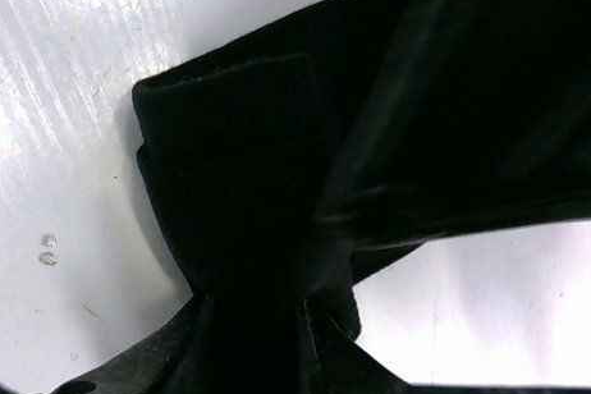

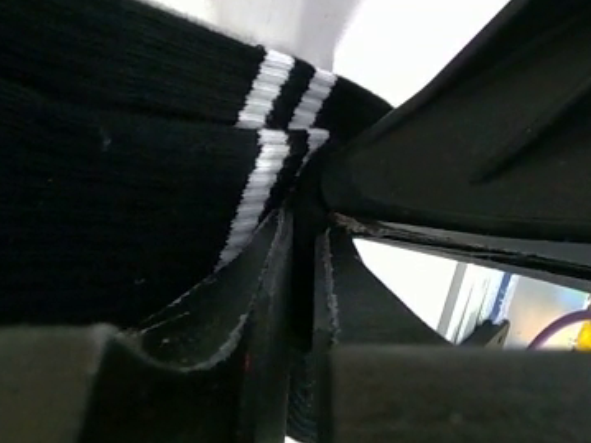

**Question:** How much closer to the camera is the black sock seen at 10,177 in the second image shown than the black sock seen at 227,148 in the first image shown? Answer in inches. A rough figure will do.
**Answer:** 1 in.

